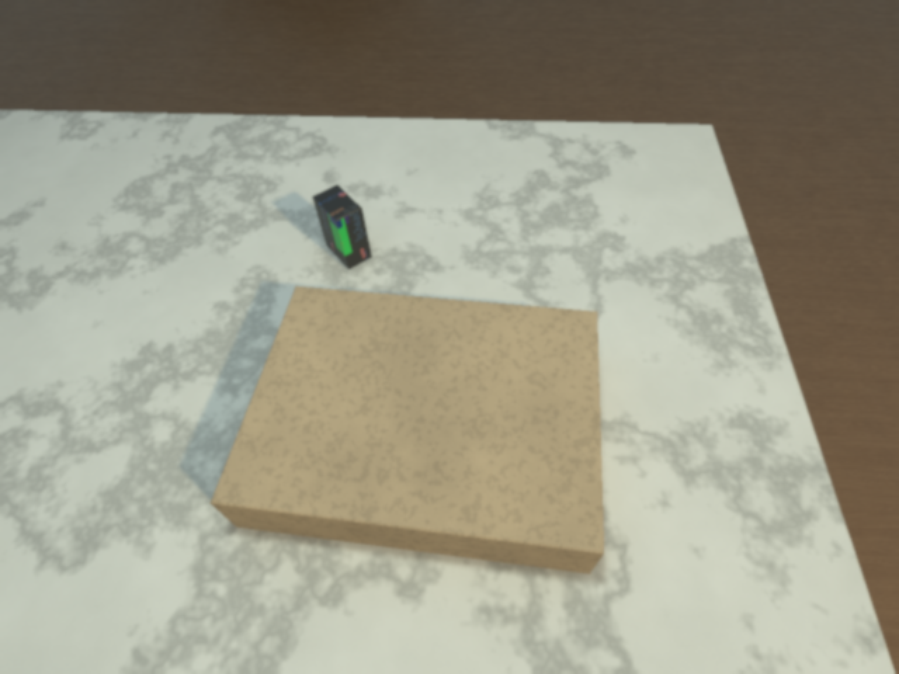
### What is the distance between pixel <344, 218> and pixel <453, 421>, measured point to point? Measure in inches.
About 7.0 in

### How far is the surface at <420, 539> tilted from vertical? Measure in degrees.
About 0 degrees

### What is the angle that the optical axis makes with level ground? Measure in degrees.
About 54 degrees

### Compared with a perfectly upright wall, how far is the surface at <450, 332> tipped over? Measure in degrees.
About 90 degrees

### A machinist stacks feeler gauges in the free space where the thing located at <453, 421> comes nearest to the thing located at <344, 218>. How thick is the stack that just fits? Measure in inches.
About 2.1 in

